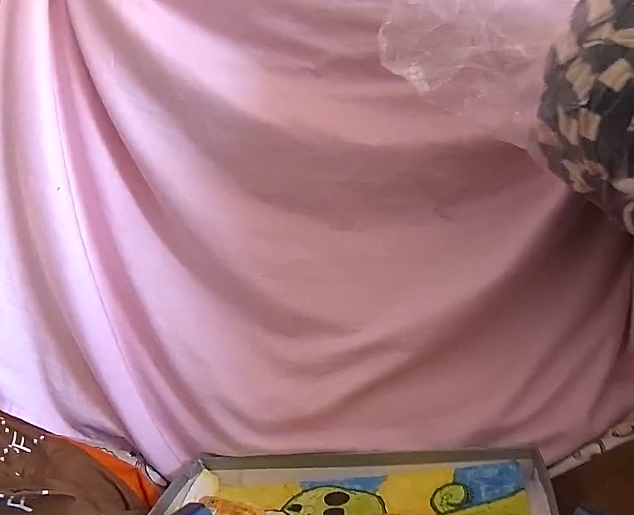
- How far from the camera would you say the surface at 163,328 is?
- 57.9 cm
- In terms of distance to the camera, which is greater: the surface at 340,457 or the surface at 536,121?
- the surface at 340,457
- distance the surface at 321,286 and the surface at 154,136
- 27.1 cm
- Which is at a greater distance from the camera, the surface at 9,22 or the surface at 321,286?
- the surface at 9,22
